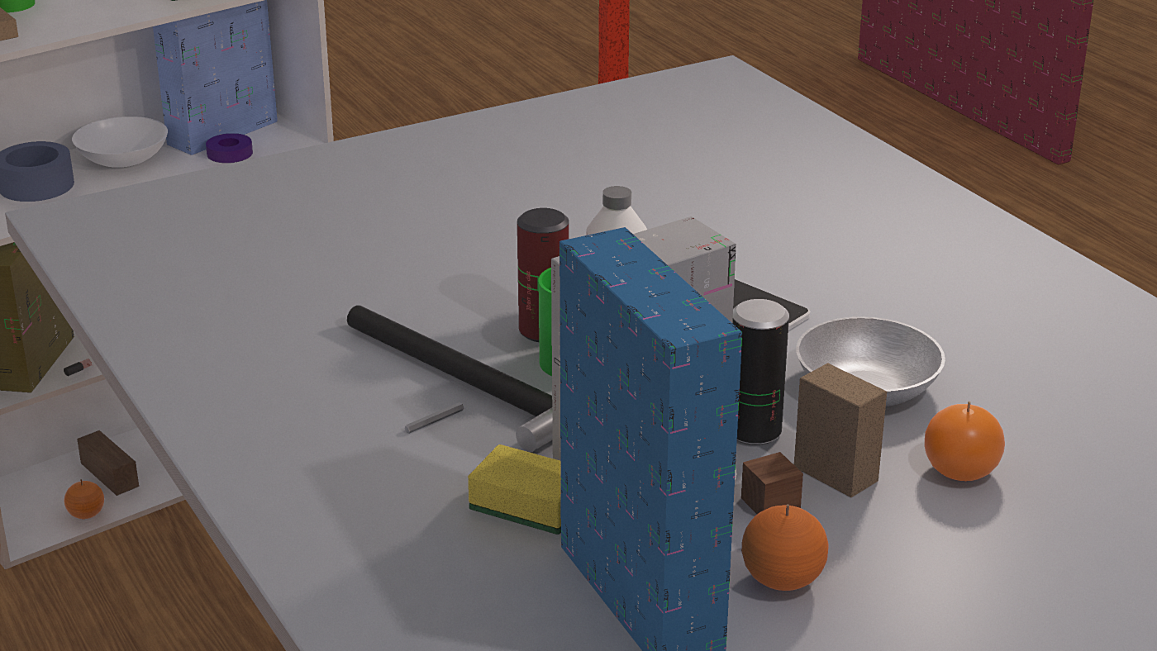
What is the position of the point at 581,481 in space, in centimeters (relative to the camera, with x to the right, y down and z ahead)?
(0.2, 12.9, 153.6)

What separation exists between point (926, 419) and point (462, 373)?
1.504 ft

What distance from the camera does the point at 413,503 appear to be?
1.673 m

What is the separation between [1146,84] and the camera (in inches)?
177.31

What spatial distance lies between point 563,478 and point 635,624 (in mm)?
150

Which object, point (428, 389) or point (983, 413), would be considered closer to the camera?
point (983, 413)

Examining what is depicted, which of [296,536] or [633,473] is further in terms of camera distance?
[296,536]

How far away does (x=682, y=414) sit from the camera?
135.2 centimetres

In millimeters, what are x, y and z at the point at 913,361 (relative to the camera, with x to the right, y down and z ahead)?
(337, 36, 1859)

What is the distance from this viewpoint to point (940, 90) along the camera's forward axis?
14.390ft

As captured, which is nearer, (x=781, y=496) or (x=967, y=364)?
(x=781, y=496)

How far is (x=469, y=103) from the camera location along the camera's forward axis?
14.429 feet

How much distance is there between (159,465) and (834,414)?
166.4 centimetres

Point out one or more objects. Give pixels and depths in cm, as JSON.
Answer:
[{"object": "box", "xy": [647, 440], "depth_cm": 139.2}, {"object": "bowl", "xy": [875, 354], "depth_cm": 188.1}]

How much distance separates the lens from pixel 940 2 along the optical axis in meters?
4.307

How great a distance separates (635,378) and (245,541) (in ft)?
1.431

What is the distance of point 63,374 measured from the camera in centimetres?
277.9

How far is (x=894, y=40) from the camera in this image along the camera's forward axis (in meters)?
4.492
